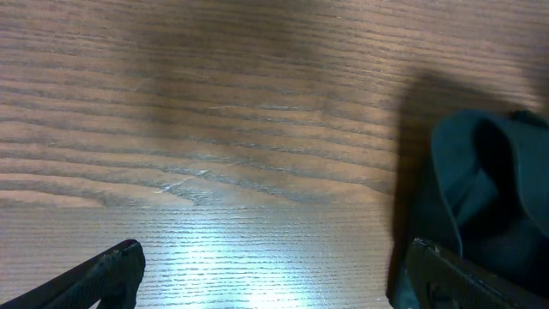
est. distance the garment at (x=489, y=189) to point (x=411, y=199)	2.5 in
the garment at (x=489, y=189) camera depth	8.9 in
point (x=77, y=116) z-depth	7.1 in
